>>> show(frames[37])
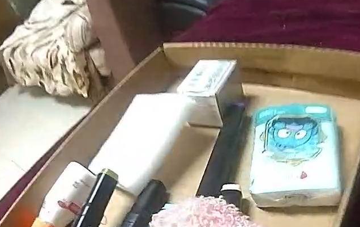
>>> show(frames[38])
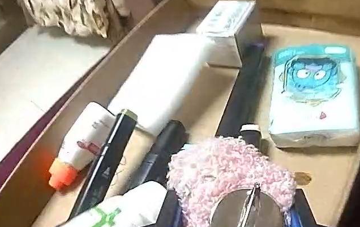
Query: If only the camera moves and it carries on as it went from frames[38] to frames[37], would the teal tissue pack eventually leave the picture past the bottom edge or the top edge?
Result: the bottom edge
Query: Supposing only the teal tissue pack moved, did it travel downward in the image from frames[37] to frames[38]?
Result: no
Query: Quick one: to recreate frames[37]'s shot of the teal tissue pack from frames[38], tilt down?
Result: no
